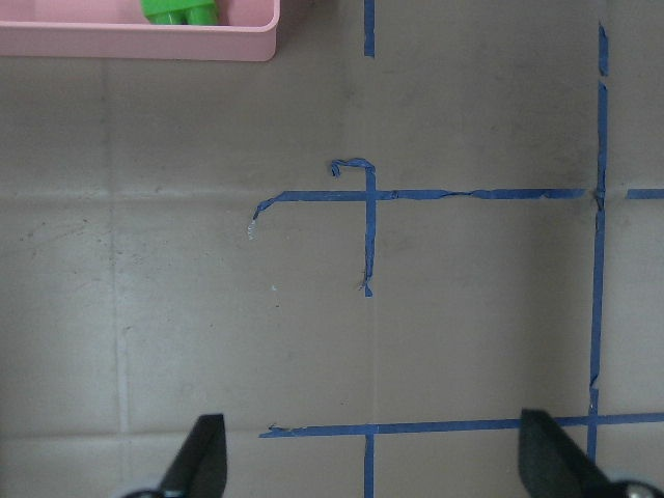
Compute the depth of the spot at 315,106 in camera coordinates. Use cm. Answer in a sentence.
Looking through the camera, the spot at 315,106 is about 47.1 cm away.
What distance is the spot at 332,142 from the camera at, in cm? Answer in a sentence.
The range from the camera to the spot at 332,142 is 47.5 cm.
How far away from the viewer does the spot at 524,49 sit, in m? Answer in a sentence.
The spot at 524,49 is at a depth of 0.477 m.
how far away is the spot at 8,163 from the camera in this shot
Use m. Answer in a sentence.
From where the picture was taken, the spot at 8,163 is about 0.459 m away.
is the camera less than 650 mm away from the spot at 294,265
yes
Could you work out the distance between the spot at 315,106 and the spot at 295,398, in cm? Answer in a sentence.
The estimated distance from the spot at 295,398 to the spot at 315,106 is 29.5 cm.
